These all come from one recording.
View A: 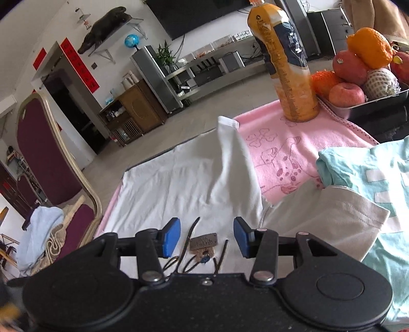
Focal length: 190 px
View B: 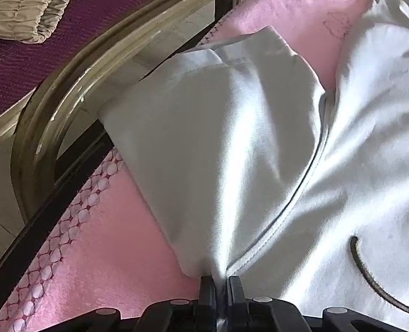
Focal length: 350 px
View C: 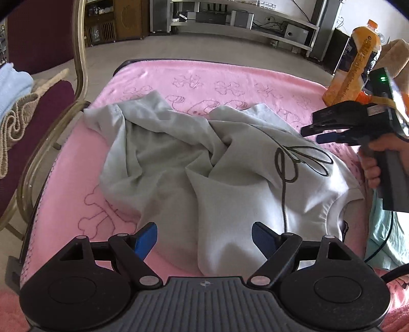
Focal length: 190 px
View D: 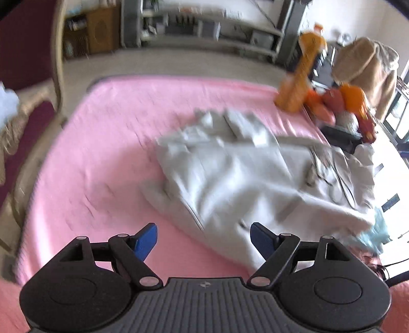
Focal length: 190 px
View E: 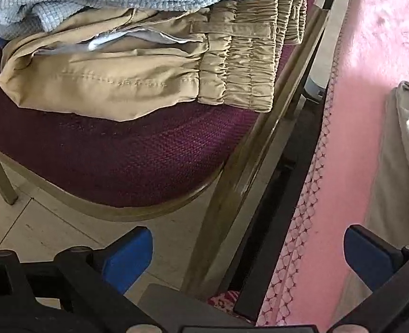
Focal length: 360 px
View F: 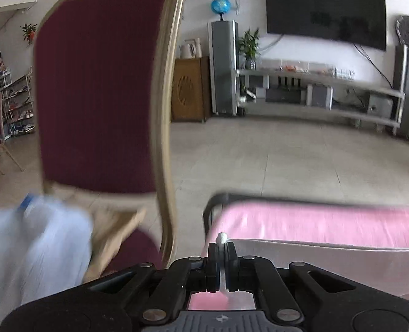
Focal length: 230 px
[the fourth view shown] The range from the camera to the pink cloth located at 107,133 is 32.0 cm.
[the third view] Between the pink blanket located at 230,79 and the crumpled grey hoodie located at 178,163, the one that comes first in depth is the crumpled grey hoodie.
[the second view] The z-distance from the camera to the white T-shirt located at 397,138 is 23.3 cm.
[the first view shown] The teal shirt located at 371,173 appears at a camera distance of 15.6 cm.
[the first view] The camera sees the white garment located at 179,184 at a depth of 40.9 cm.
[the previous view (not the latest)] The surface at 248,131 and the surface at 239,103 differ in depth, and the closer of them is the surface at 239,103.
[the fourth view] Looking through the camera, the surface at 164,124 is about 36.0 cm away.
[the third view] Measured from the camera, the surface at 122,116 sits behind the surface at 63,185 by 6.8 cm.
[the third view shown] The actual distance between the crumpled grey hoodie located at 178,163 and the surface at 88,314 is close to 21.0 cm.
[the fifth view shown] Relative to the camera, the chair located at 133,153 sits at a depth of 20.0 cm.
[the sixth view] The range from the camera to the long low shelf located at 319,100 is 181.2 cm.
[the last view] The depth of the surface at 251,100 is 209.1 cm.
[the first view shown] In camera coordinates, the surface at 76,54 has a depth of 181.3 cm.
